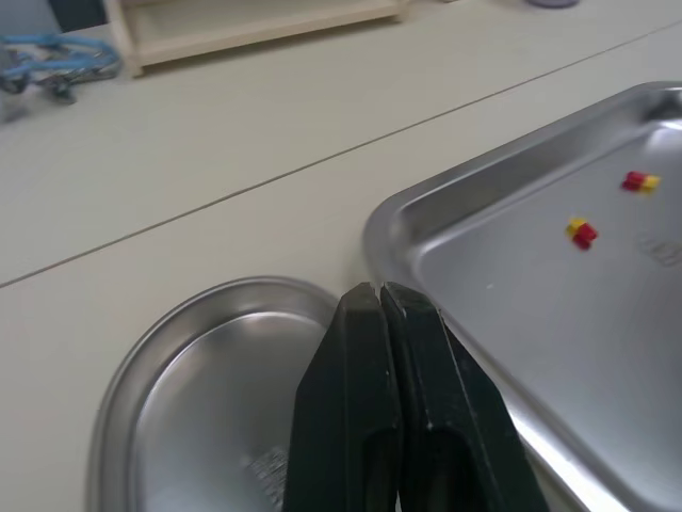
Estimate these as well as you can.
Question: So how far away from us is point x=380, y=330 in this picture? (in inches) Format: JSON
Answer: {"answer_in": 2.9}

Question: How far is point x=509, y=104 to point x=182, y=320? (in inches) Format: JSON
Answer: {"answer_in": 11.6}

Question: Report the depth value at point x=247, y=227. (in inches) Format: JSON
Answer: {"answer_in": 9.7}

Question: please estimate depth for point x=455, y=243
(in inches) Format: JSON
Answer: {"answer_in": 9.3}

